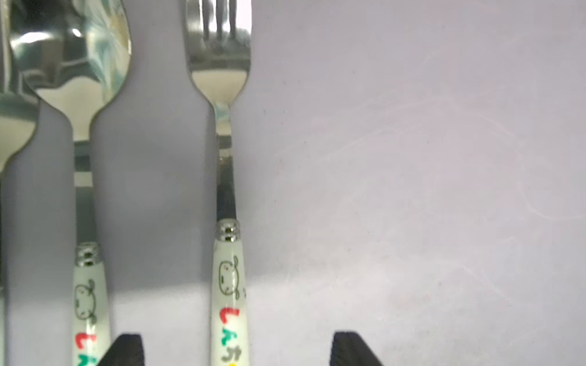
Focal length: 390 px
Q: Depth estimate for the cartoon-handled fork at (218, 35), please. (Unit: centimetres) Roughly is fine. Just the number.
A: 13
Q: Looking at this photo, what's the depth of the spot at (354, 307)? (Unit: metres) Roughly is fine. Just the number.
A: 0.17
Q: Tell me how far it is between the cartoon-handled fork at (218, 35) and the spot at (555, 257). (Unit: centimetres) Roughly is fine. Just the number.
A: 17
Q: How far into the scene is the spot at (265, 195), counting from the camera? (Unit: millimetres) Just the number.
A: 151
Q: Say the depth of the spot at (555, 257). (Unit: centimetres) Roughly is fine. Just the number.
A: 19
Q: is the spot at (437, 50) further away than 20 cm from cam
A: No
